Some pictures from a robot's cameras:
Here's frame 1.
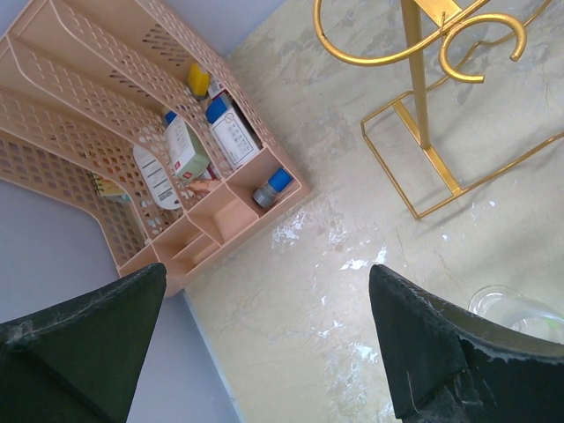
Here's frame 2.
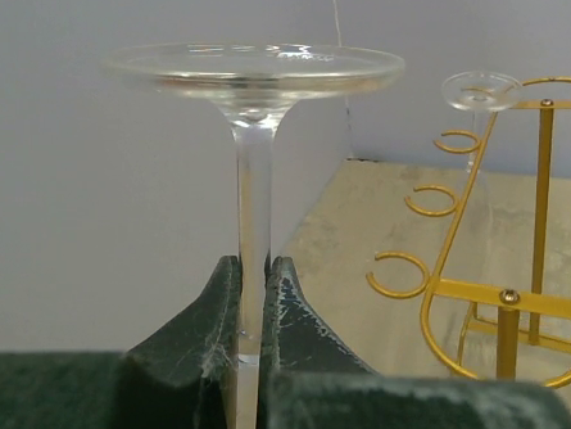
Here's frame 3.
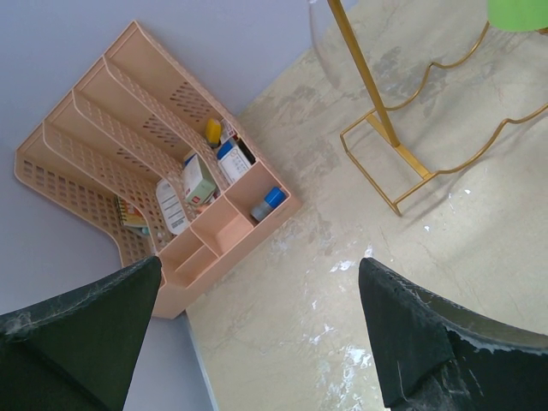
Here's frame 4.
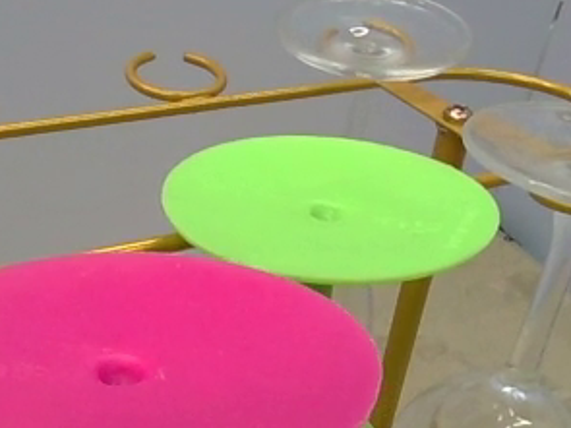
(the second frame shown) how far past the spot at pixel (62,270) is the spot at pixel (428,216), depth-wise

Just about 14.9 in.

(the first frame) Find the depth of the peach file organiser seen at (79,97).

About 18.6 in from the camera.

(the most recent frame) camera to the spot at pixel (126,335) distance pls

It's 4.3 in away.

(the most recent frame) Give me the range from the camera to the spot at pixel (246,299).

About 4.8 in from the camera.

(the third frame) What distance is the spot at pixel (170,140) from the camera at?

I'd say 28.6 in.

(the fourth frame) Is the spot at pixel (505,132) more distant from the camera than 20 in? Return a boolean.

false

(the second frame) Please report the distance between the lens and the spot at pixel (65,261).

About 18.5 in from the camera.

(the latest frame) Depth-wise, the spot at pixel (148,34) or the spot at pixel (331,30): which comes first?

That's the spot at pixel (331,30).

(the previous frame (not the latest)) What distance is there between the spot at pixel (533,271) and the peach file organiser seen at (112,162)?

roughly 28.6 in

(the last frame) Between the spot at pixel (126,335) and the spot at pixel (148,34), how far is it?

Estimated: 20.5 in.

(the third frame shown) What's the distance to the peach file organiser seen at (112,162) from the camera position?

Estimated at 27.1 in.

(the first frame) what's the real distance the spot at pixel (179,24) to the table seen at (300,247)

Looks like 14.8 in.

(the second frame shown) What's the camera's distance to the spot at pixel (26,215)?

Approximately 16.9 in.

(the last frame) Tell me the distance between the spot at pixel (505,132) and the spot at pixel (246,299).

It's about 4.7 in.

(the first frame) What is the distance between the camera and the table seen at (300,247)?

Somewhere near 21.1 in.

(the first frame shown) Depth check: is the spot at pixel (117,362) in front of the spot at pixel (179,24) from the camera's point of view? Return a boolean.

true

